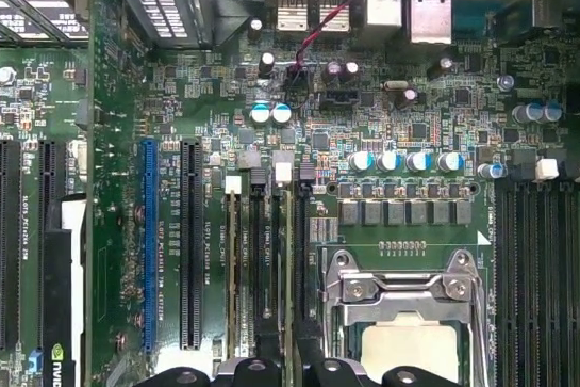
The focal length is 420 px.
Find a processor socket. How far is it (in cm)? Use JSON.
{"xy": [410, 331], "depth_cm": 18.4}
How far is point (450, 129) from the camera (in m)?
0.195
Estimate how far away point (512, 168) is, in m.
0.186
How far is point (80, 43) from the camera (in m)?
0.186
